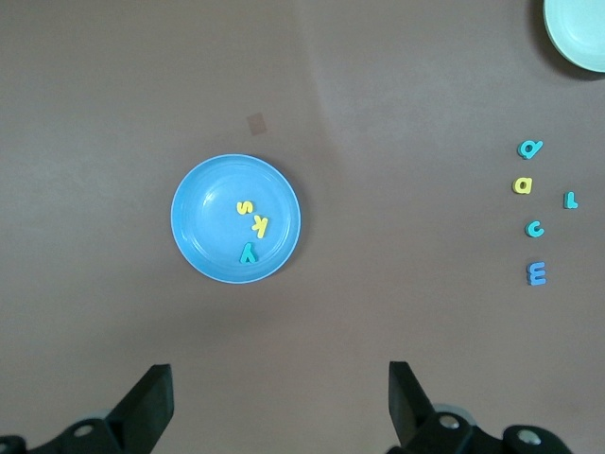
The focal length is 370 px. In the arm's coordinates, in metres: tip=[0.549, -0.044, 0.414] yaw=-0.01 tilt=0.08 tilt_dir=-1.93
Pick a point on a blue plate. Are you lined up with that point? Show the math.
Blue plate: at (217, 240)
Where the gripper would land: (306, 225)
Offset right in the image ≈ -0.141 m
Offset up in the image ≈ -0.020 m
Image right, in the arm's axes = (cos(yaw), sin(yaw)) = (cos(-0.01), sin(-0.01)) = (1.000, -0.010)
Image up, in the arm's axes = (-sin(yaw), cos(yaw)) = (0.010, 1.000)
Move = offset right × image right + offset up × image up = -0.141 × (1.000, -0.010) + (-0.020) × (0.010, 1.000) = (-0.141, -0.019) m
New position = tip + move = (0.549, -0.044) + (-0.141, -0.019) = (0.408, -0.063) m
Distance to move = √((-0.141)² + (-0.019)²) = 0.142 m
Lined up (within 0.02 m)? 0.142 ≥ 0.02, so no
